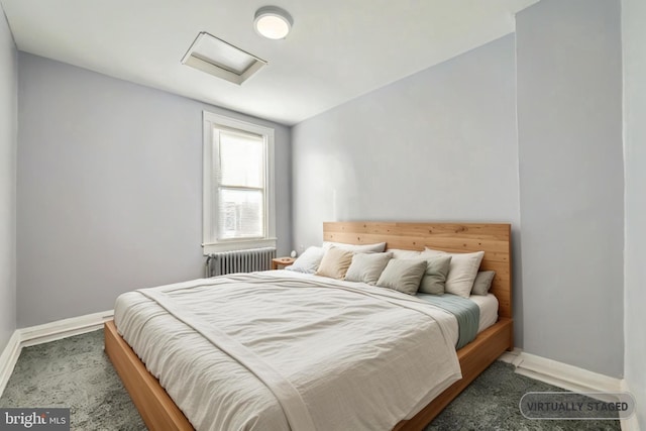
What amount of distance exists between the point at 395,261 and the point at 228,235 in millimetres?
2451

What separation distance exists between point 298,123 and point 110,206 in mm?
2773

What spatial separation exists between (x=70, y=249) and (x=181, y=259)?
3.45ft

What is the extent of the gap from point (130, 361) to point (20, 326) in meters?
1.82

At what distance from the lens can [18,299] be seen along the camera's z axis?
252 cm

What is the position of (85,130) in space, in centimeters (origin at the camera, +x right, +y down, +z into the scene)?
(-243, -87, 287)

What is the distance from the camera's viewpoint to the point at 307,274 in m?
3.11

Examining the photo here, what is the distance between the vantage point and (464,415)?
1.57 meters

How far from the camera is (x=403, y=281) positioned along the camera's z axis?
2268 millimetres

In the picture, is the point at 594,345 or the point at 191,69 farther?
the point at 191,69

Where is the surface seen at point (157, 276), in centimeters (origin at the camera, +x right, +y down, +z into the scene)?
(-195, 72, 331)

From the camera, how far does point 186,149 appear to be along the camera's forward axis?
11.6ft

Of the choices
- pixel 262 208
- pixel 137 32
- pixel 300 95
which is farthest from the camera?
pixel 262 208

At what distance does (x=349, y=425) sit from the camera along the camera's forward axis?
1.07 meters

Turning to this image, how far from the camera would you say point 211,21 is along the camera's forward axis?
217 centimetres

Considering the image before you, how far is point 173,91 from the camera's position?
11.0 ft

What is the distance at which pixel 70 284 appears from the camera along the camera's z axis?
2771 millimetres

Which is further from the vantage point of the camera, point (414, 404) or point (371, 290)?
point (371, 290)

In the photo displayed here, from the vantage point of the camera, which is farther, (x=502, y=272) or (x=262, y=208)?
(x=262, y=208)

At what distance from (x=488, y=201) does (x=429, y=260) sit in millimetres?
755

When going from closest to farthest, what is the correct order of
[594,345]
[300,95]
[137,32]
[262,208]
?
1. [594,345]
2. [137,32]
3. [300,95]
4. [262,208]

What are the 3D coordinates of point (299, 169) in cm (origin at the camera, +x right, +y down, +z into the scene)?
(-38, -74, 448)

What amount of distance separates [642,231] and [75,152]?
4366 millimetres
